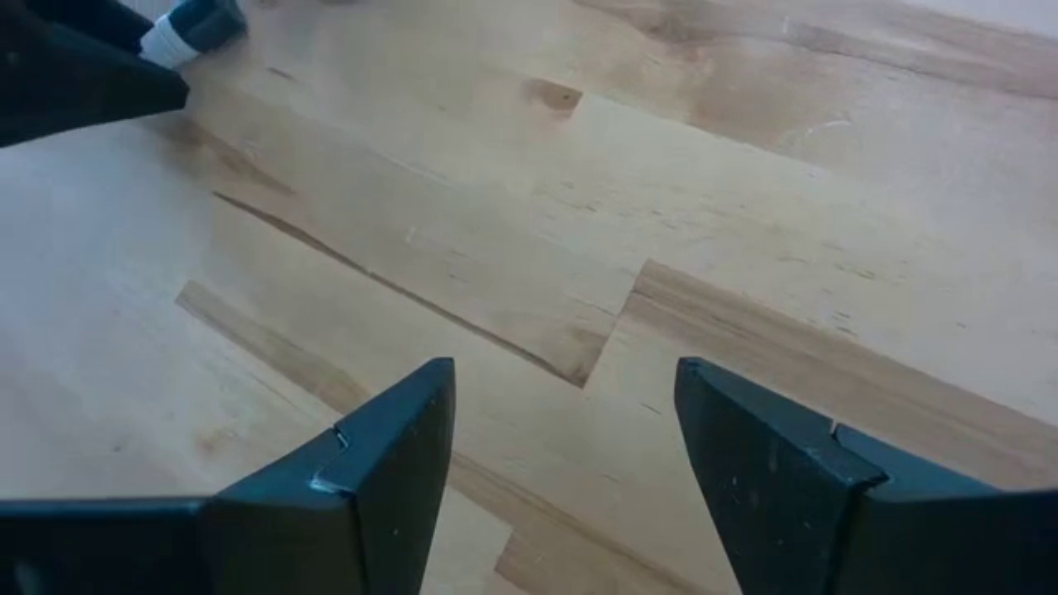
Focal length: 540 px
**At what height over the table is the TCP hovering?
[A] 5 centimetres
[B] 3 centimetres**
A

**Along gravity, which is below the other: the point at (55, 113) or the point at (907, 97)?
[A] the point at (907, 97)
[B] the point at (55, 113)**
A

